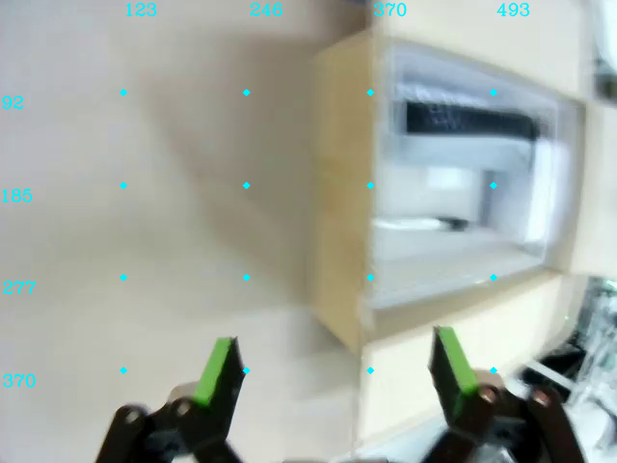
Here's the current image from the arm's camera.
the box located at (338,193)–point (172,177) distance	14.0 cm
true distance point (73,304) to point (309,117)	27.8 cm
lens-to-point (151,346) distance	30.4 cm
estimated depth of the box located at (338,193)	28.3 cm
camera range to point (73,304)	26.5 cm
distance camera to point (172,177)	27.7 cm
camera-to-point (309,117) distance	30.9 cm
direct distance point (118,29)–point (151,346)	29.0 cm
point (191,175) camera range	28.3 cm
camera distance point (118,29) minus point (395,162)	-13.2 cm
